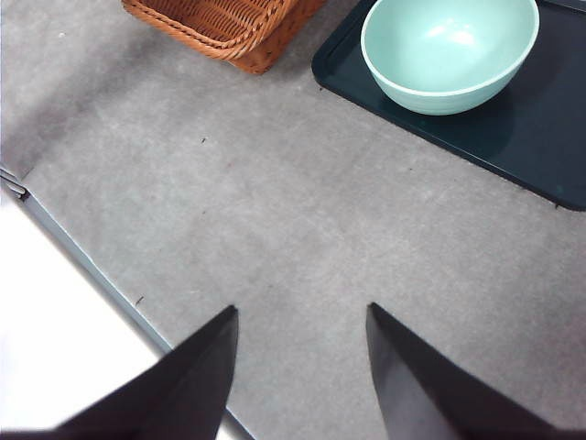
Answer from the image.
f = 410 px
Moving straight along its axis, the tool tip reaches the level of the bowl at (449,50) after 27.3 centimetres.
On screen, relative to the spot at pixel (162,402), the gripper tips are higher.
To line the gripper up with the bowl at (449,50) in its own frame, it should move 12.5 centimetres right and 7.7 centimetres up.
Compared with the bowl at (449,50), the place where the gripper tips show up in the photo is lower.
